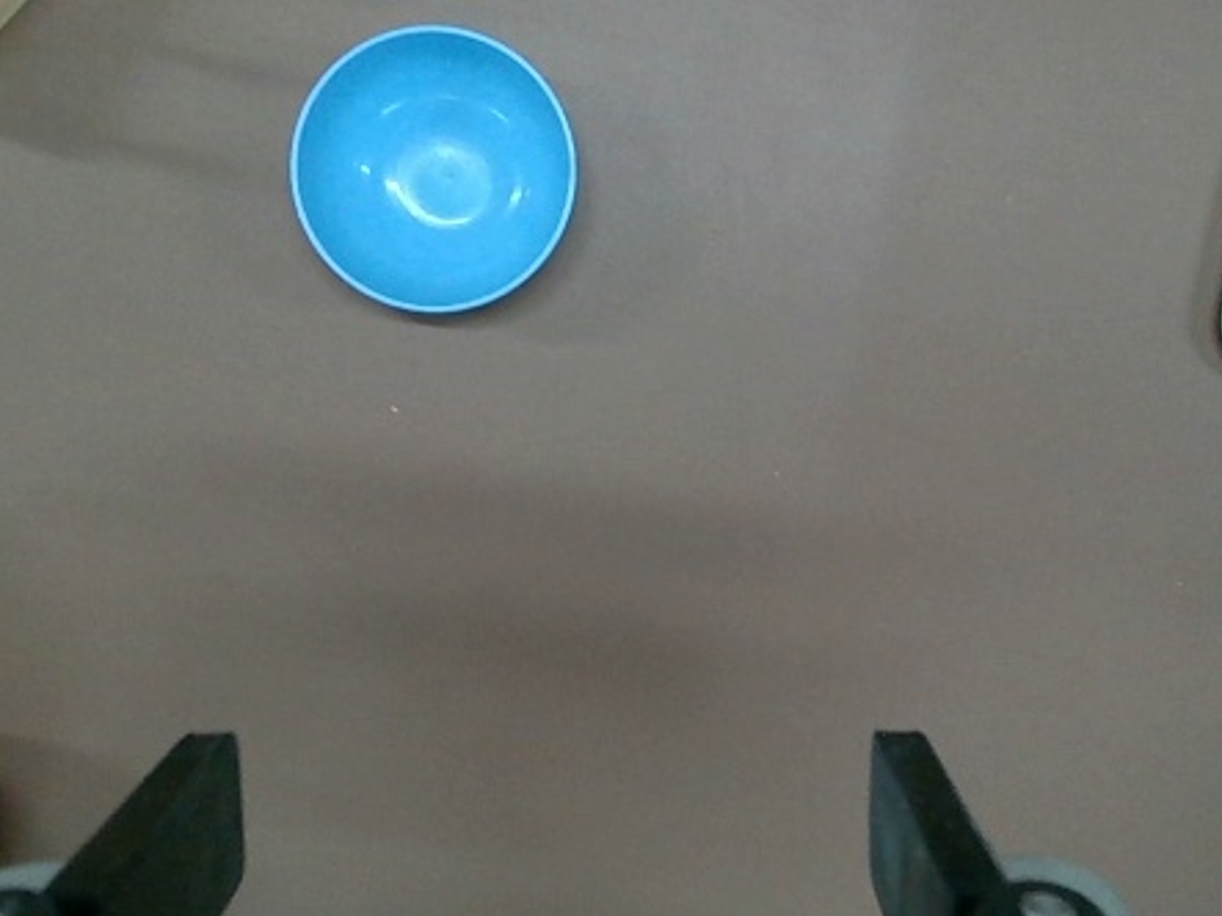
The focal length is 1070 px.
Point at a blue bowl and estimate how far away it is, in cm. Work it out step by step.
Position in the image: (431, 144)
Endpoints: (332, 67), (533, 268)
Apparent size = sqrt((533 - 332)**2 + (268 - 67)**2) = 284 px
Actual size ~ 13.5 cm
Depth = focal length * actual size / apparent size = 1070 * 13.5 / 284 = 50.9 cm
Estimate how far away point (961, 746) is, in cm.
59.2
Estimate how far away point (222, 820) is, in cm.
14.5
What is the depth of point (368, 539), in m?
0.572
